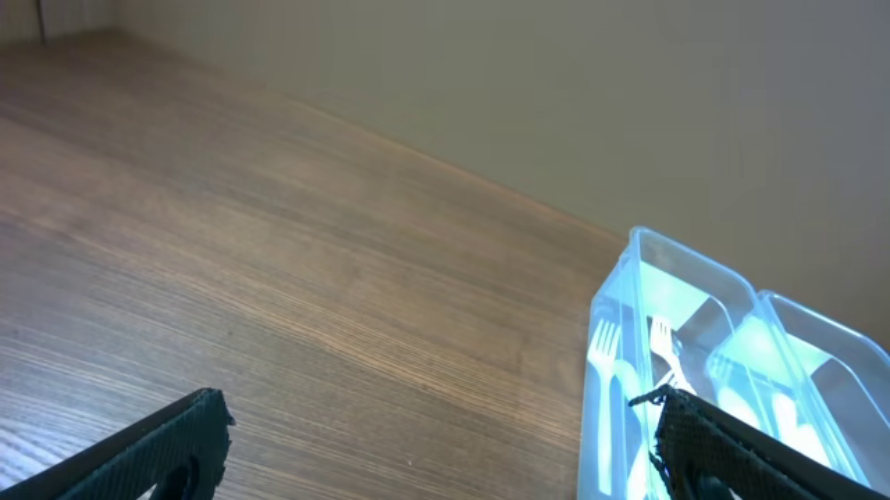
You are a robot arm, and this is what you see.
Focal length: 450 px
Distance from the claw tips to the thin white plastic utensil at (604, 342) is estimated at 13.2 inches.
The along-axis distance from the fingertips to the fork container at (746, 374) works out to 9.6 inches.
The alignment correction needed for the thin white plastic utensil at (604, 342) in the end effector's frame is 5.5 inches right and 6.9 inches down.
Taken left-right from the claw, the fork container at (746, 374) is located 10.7 inches right.
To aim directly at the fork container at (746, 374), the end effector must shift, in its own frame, down.
